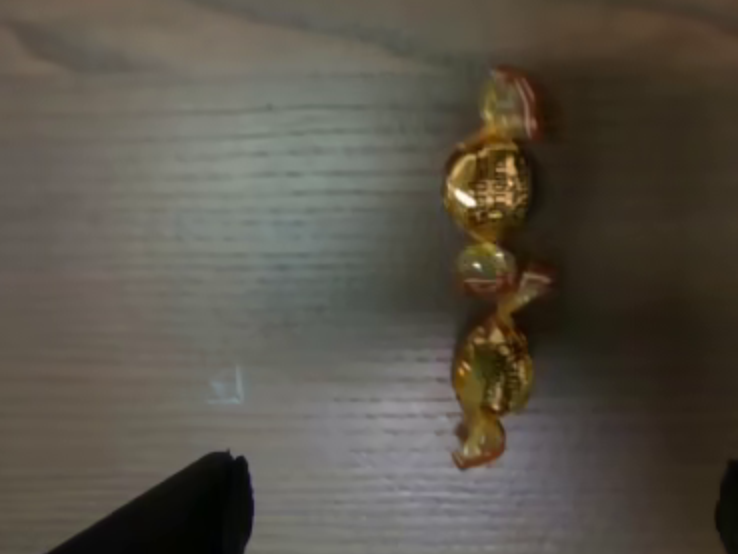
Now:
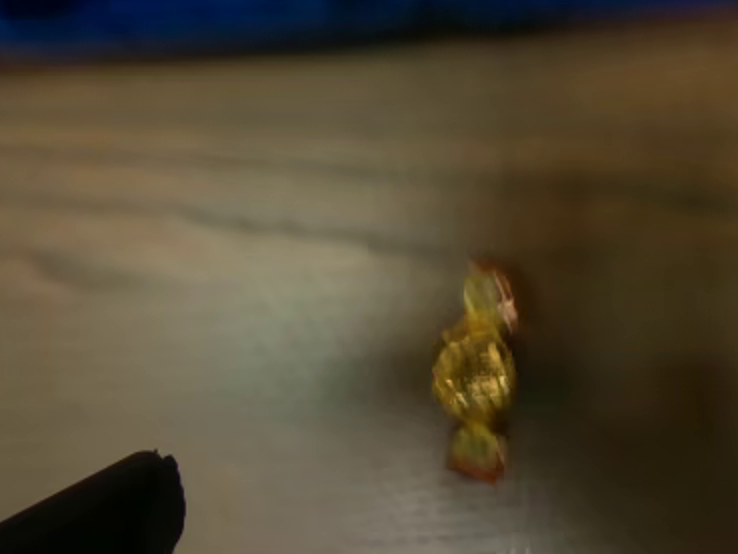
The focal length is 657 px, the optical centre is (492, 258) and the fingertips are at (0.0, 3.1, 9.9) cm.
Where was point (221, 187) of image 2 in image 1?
out of view
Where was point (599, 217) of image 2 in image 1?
[630, 35]
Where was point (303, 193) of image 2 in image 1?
out of view
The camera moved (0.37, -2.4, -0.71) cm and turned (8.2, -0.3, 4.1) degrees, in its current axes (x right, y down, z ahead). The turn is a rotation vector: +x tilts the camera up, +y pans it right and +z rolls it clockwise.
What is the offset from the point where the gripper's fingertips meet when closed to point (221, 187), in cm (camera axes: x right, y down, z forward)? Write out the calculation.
In image 1: out of view, so can't triangulate
Depth by eye ≈ 17.7 cm
Right of the camera = (x - centre x) · depth / focal length = (221 - 492) · 17.7 / 657 = -7.3 cm
Down from the camera = (y - centre y) · depth / focal length = (187 - 258) · 17.7 / 657 = -1.9 cm
From the fingertips = (right, down, depth) - fingertips = (-7.3, -1.9, 17.7) - (0.0, 3.1, 9.9) = (-7.3, -5.0, 7.8) cm
Is that point where the fingertips would close? no
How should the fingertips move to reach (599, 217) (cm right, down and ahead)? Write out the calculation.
In image 1: (630, 35)
Lens distortion: small
Without the rotation = (630, 35) rotated by (-8.2, 0.3, -4.1) degrees = (616, 126)
Disparity in y = 126 - 217 = -91 px
Pixels from centre = 126 - 258 = -132 px
Depth = (focal length · move down - pixels from centre · move ahead) / disparity = (657 · (-2.4) - (-132) · (-0.71)) / (-91) = (-1576.8 - 93.72) / (-91) = -1670.52 / (-91) = 18.4 cm
Right of the camera = (x - centre x) · depth / focal length = (599 - 492) · 18.4 / 657 = 3.0 cm
Down from the camera = (y - centre y) · depth / focal length = (217 - 258) · 18.4 / 657 = -1.1 cm
From the fingertips = (right, down, depth) - fingertips = (3.0, -1.1, 18.4) - (0.0, 3.1, 9.9) = (3.0, -4.2, 8.5) cm
Is that point where the fingertips would close? no
